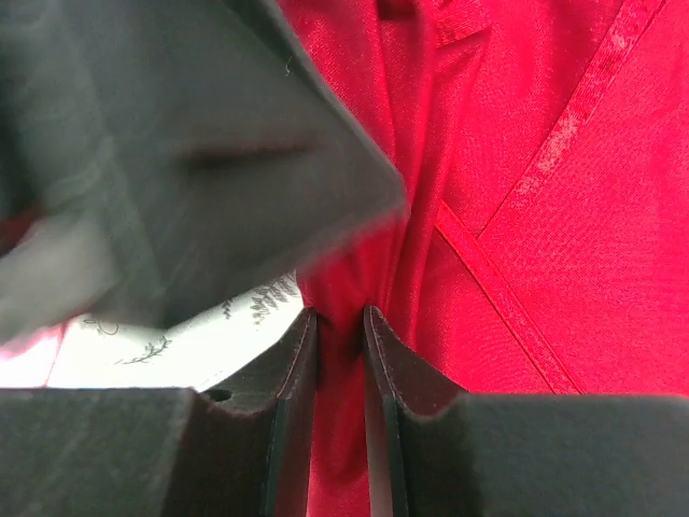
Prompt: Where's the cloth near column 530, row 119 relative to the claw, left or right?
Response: right

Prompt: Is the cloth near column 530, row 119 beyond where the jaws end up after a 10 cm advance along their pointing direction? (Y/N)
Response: N

